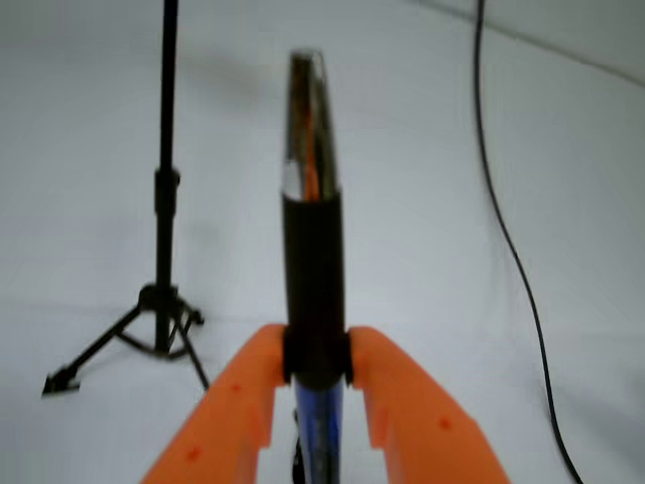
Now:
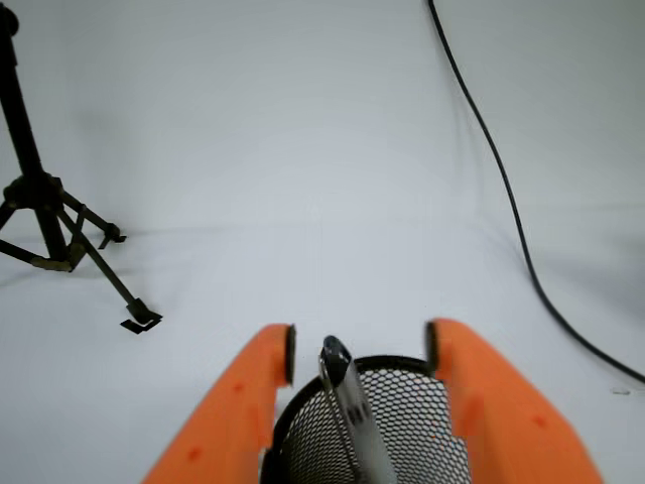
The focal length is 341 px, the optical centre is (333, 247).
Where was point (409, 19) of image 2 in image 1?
[461, 177]
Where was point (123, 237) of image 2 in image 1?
[202, 319]
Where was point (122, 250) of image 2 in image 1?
[202, 335]
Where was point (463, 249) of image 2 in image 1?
[489, 372]
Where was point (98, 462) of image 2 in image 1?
out of view
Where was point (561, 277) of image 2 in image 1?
[577, 418]
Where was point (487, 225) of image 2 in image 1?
[514, 347]
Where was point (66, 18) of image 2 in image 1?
[200, 160]
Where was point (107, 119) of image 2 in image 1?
[213, 232]
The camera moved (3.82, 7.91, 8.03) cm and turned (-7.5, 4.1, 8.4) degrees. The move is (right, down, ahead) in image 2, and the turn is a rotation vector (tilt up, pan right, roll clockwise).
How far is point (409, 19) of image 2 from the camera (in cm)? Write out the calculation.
Same point in image 1: (461, 177)
Lens distortion: small
Without the rotation = (461, 177) rotated by (7.5, -4.1, -8.4) degrees = (423, 115)
Disparity in y = 115 - 19 = 96 px
Pixels from centre = 115 - 247 = -132 px
Depth = (focal length * move down - pixels from centre * move ahead) / disparity = (341 * 7.91 - (-132) * 8.03) / 96 = (2697.31 - (-1059.96)) / 96 = 3757.27 / 96 = 39.1 cm
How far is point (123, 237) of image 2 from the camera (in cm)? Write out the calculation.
Same point in image 1: (202, 319)
Lens distortion: small
Without the rotation = (202, 319) rotated by (7.5, -4.1, -8.4) degrees = (185, 295)
Disparity in x = 185 - 123 = 62 px
Pixels from centre = 185 - 333 = -148 px
Depth = (focal length * move right - pixels from centre * move ahead) / disparity = (341 * 3.82 - (-148) * 8.03) / 62 = (1302.62 - (-1188.44)) / 62 = 2491.06 / 62 = 40.2 cm
